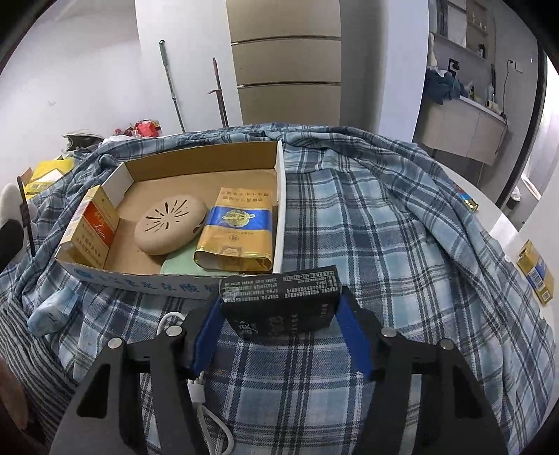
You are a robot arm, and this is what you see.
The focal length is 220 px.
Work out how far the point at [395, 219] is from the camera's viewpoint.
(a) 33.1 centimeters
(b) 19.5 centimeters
b
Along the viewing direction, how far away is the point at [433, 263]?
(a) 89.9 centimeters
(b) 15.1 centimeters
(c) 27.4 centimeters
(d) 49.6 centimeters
b
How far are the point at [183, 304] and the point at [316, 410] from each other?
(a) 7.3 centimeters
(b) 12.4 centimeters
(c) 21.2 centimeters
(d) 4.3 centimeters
b
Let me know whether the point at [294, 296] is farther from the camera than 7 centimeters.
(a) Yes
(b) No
a
